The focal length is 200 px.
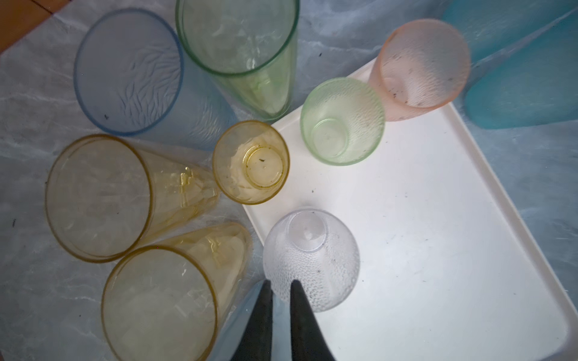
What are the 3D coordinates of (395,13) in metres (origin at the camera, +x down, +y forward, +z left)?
(-0.192, 0.255, -0.144)

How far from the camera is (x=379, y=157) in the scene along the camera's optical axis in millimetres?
251

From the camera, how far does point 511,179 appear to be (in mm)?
237

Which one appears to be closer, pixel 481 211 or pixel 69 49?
pixel 481 211

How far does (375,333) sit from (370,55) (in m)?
0.324

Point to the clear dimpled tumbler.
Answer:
(312, 259)

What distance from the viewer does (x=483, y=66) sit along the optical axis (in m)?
0.242

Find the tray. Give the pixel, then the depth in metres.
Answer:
(438, 219), 0.243 metres

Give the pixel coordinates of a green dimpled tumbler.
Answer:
[342, 122]

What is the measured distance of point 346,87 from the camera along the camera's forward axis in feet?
0.591

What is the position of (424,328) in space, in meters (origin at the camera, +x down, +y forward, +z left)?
(0.170, 0.243, -0.171)

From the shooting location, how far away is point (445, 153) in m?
0.242

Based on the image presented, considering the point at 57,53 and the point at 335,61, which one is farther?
the point at 57,53

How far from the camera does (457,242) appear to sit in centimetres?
24.0

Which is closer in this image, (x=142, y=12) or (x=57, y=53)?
(x=142, y=12)

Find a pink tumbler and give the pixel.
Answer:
(419, 65)

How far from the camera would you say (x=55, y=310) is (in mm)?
300

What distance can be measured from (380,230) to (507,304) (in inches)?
6.26

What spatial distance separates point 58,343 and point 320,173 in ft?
1.465

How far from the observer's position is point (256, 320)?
0.070 metres

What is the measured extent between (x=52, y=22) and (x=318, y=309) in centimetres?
51.9
